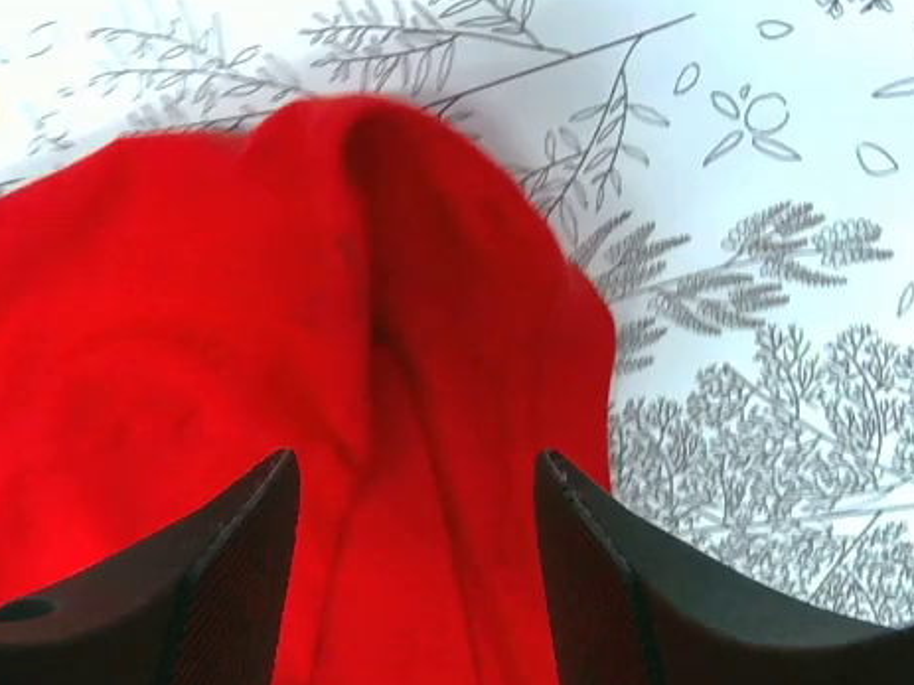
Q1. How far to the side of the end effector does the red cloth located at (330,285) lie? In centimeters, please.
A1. left 1.9 centimeters

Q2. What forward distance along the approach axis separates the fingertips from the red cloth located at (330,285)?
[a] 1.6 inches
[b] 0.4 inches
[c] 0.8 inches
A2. a

